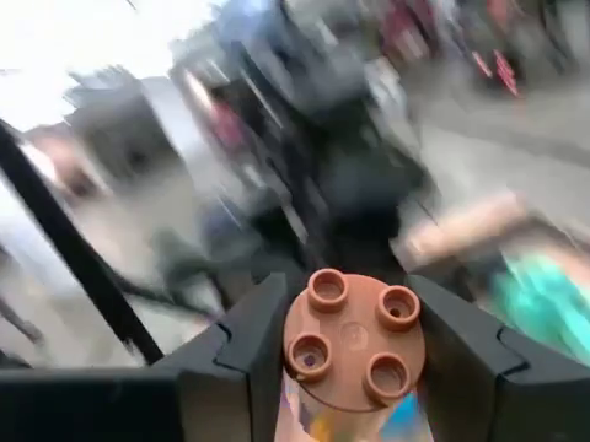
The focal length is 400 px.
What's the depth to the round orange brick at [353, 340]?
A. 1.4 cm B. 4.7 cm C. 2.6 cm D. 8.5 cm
D
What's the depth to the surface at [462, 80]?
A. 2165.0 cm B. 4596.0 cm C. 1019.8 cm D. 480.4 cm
D
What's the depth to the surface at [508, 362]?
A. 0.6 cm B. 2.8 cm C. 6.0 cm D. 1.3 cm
C
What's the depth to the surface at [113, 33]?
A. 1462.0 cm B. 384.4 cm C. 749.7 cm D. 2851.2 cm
B
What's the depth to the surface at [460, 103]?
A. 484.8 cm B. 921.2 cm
A
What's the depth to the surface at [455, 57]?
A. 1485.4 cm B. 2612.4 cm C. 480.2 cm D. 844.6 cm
C
